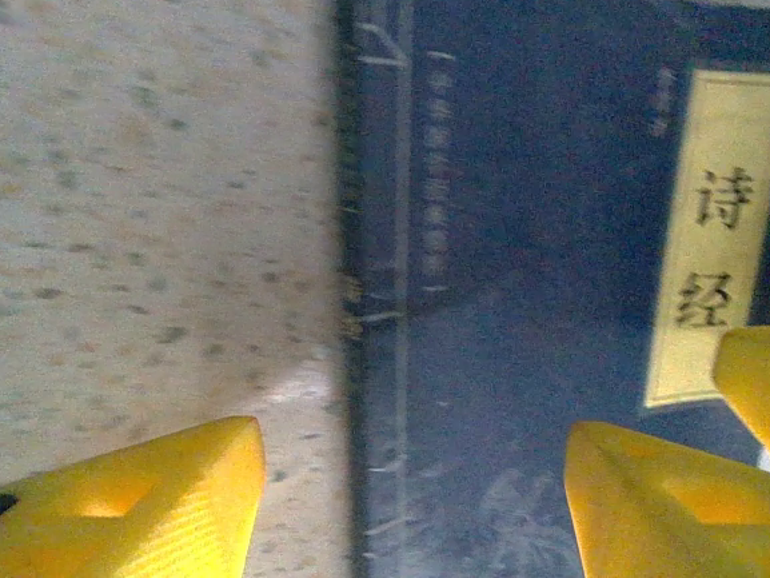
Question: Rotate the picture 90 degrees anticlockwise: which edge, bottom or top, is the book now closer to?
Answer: top

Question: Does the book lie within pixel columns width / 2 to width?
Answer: yes

